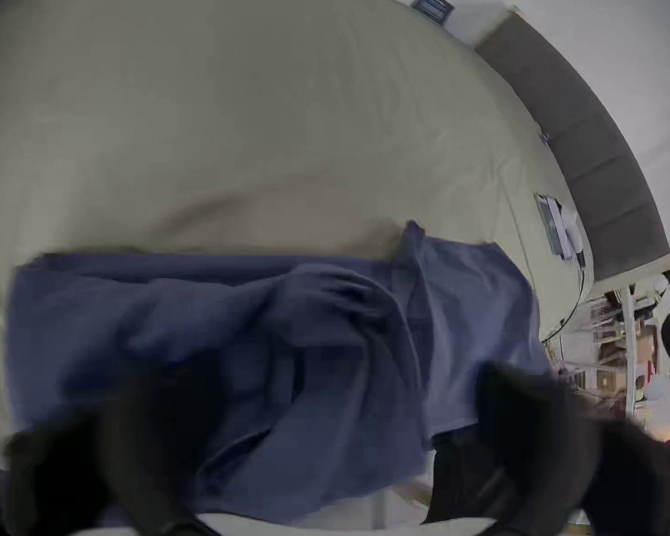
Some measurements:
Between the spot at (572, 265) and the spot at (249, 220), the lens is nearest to the spot at (249, 220).
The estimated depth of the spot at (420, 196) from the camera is 22.9 cm.
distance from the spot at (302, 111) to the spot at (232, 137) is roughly 7.0 cm
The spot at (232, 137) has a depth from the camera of 15.4 cm.
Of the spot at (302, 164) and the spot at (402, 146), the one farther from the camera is the spot at (402, 146).
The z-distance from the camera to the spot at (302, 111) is 18.8 cm.
